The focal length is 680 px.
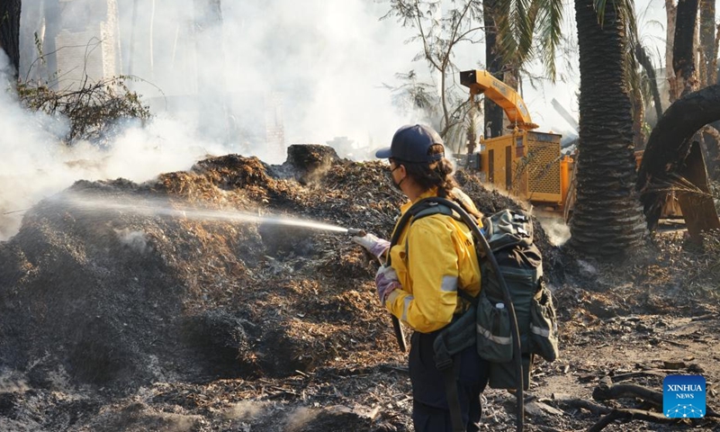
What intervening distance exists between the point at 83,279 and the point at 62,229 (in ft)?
2.12

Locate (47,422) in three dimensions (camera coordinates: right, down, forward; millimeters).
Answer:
(-2164, 1429, 4734)

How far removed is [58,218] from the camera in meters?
6.23

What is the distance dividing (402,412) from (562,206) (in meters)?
10.1

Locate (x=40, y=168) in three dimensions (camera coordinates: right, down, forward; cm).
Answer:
(-335, -50, 717)

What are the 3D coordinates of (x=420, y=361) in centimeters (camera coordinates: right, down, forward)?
(26, 63, 296)

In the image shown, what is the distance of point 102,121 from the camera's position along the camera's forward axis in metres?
8.87

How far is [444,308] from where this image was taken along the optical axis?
2746 millimetres

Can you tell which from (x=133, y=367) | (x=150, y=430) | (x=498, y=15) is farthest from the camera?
(x=498, y=15)

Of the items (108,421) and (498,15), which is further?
(498,15)

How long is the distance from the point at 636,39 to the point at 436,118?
32.9ft

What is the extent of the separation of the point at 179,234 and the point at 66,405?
2057mm

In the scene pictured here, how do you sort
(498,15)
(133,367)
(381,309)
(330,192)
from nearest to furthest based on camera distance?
1. (133,367)
2. (381,309)
3. (330,192)
4. (498,15)

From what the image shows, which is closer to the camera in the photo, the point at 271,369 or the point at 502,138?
the point at 271,369

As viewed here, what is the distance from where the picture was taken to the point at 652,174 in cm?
1036

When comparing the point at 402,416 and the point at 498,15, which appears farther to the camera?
the point at 498,15

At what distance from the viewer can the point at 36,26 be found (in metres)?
31.0

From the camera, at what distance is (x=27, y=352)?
5246mm

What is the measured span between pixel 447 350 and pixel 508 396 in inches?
99.3

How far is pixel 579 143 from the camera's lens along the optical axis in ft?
33.9

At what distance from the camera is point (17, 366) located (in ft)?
16.8

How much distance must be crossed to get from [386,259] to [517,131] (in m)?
10.3

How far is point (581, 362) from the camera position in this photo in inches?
241
